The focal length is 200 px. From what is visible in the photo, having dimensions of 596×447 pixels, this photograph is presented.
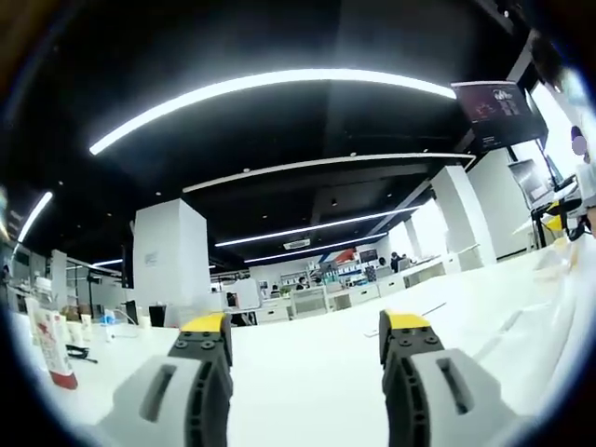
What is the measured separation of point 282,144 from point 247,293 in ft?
6.925

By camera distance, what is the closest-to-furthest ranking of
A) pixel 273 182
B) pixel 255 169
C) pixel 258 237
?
pixel 255 169 < pixel 273 182 < pixel 258 237

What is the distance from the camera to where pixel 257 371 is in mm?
334

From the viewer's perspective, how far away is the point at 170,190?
2790mm

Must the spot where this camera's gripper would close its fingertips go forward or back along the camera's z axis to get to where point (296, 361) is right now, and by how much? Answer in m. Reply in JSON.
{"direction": "forward", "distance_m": 0.249}

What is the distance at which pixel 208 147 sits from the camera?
7.651 ft

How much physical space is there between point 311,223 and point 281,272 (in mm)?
1530

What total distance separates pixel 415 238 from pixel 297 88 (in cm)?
541.6

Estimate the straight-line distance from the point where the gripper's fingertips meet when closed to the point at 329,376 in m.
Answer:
0.269

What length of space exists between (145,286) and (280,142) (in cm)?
306.5

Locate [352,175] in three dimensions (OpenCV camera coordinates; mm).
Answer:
(923, -876, 3507)

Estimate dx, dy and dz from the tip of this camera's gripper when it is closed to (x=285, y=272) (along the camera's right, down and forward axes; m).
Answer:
(-0.466, 1.289, 5.046)

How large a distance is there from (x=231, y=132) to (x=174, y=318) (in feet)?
7.267

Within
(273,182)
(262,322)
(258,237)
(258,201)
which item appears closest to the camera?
(262,322)

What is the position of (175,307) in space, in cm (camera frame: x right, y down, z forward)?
(-115.5, 77.3, 138.6)

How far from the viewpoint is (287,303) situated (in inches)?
91.08

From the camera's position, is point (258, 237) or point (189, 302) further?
point (258, 237)

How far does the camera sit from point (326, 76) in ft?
4.675

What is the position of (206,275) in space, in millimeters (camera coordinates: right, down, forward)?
(-1736, 944, 3144)

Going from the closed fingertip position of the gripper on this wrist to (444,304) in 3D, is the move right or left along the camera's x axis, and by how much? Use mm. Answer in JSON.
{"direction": "right", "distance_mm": 446}

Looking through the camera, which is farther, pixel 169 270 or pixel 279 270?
pixel 279 270

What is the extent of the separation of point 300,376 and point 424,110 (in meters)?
3.439

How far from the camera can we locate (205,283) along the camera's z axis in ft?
9.859

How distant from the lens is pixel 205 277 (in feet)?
10.101

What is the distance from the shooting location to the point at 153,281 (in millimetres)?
2268

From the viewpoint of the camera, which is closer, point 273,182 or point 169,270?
point 169,270

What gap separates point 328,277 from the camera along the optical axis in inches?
201.45
